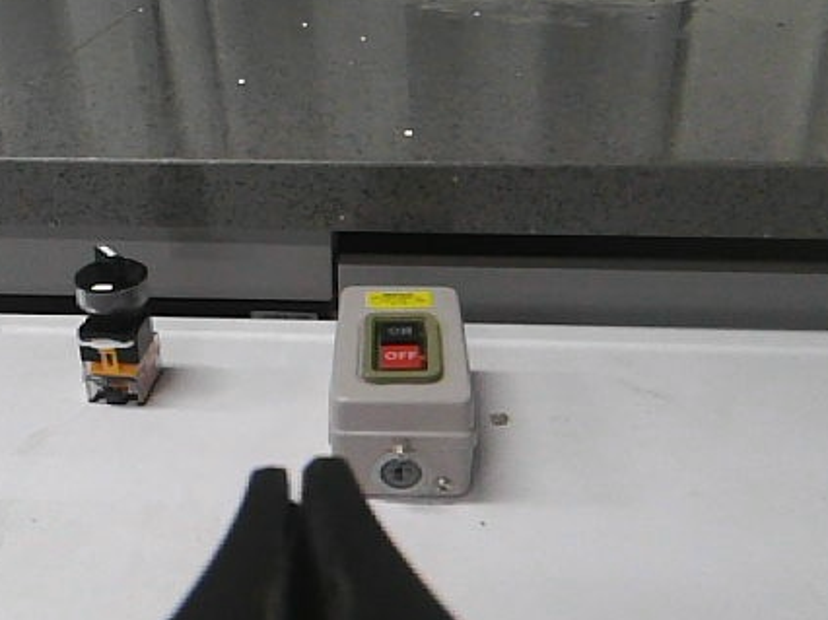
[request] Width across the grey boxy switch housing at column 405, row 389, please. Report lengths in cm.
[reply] 5.8cm
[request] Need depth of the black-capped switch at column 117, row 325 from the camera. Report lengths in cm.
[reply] 44.7cm
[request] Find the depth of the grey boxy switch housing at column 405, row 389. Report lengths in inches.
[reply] 15.0in
